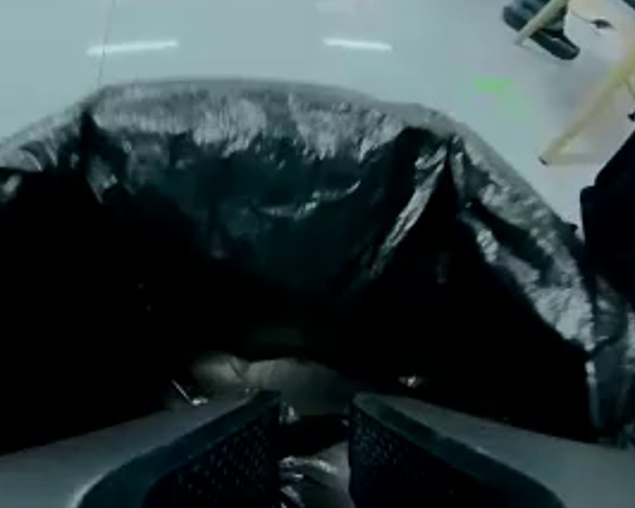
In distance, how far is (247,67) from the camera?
51.6cm

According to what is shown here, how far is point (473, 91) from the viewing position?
67.1 cm

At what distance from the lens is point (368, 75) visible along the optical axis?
0.590 m

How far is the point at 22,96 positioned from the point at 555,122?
3.413ft

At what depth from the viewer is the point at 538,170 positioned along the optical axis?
627mm

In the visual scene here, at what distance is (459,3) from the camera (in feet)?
2.781

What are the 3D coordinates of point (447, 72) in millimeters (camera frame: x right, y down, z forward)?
(273, -374, 671)

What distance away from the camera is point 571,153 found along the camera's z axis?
696 mm

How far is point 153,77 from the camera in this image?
461 mm

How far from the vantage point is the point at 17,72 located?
0.400 meters

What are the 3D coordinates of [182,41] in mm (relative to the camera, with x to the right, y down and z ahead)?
(-218, -342, 503)
